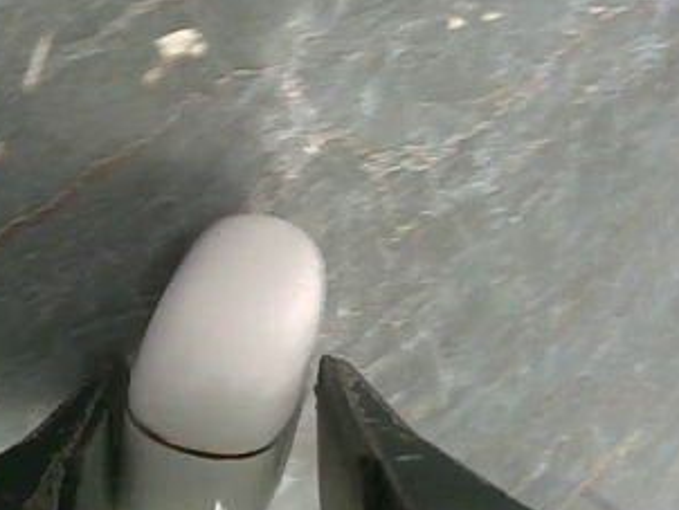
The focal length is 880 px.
Between point [151, 304] and point [430, 401], the one more in the foreground is point [151, 304].
Looking at point [185, 452] and point [466, 3], the camera sits closer to point [185, 452].
Taking the smooth rounded white case at [232, 290] as the reference, point [475, 331] is farther away by 101 mm.
Relative to the camera, point [536, 41] sits at a depth of 194 mm.
